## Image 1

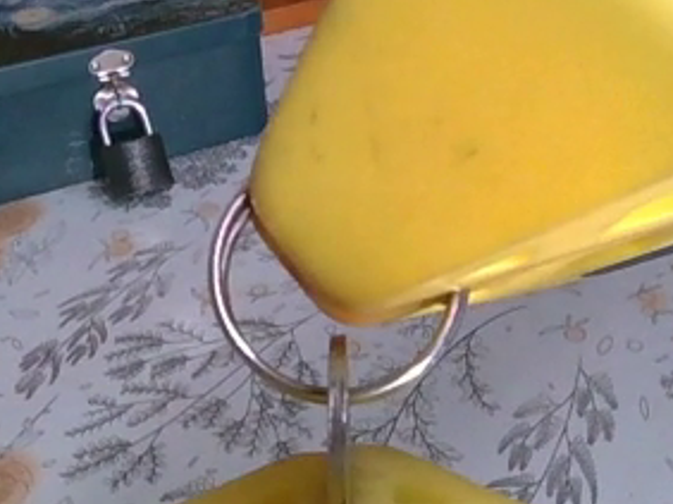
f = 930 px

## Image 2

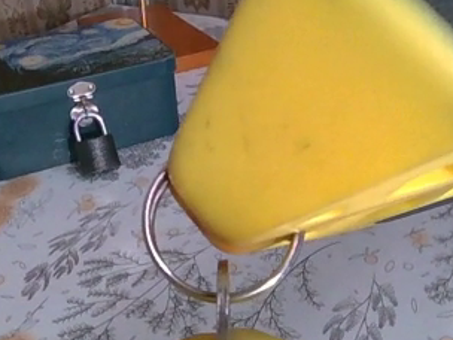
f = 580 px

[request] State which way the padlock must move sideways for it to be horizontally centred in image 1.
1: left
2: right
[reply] 2
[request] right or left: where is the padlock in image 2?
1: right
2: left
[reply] 2
